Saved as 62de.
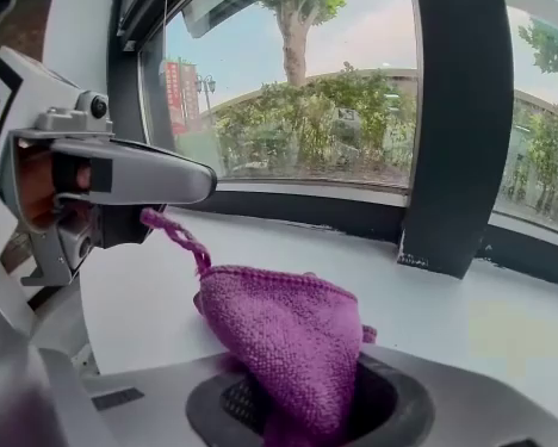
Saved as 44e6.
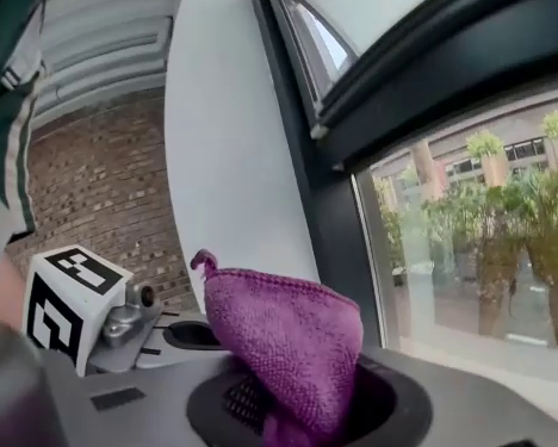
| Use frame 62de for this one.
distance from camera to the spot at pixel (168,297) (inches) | 7 |
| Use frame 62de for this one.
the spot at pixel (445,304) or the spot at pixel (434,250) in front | spot at pixel (445,304) |
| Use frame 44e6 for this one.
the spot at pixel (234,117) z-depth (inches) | 14 |
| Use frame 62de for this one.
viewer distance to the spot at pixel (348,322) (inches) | 3 |
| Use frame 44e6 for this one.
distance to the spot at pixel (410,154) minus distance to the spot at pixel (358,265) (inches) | -4 |
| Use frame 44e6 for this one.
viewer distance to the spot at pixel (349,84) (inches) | 9 |
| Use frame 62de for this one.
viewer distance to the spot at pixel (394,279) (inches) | 6 |
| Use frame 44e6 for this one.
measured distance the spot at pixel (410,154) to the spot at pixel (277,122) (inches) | 11 |
